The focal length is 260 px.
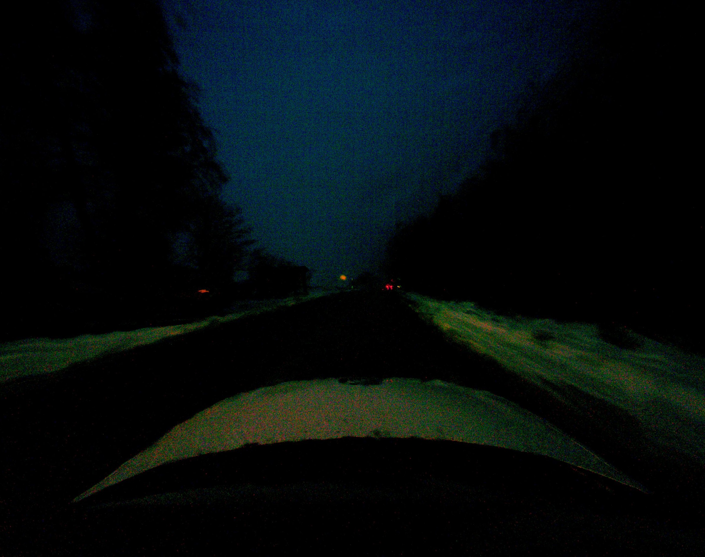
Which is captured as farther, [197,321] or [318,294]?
[318,294]

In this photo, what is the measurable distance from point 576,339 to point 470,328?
7.28 feet

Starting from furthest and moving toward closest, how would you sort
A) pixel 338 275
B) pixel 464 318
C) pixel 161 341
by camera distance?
pixel 338 275, pixel 464 318, pixel 161 341

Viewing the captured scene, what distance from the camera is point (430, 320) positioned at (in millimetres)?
8435

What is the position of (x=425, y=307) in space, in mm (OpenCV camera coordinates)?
(3135, 1396, 12089)

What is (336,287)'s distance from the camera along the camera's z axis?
148ft

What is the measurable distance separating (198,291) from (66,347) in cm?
494

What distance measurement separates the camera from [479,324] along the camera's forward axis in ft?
25.2

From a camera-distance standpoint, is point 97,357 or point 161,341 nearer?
point 97,357

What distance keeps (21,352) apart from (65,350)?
1.26 meters

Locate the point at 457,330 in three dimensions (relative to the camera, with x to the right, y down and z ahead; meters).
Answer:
(2.43, 1.28, 6.37)

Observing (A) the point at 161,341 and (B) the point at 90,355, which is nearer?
(B) the point at 90,355

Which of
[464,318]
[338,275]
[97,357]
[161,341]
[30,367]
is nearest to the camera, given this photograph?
[30,367]

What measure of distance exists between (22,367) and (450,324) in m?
8.87

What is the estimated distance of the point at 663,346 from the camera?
4.32m

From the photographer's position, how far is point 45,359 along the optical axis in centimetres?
496

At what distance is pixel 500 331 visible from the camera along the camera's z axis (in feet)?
21.4

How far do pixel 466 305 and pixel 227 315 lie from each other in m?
10.6

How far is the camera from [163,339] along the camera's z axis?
6668mm

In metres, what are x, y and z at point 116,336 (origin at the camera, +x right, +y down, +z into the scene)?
(-6.47, 1.58, 7.08)

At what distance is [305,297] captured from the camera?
72.8 feet

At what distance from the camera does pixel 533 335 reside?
18.1 ft

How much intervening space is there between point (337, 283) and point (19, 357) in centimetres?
3994
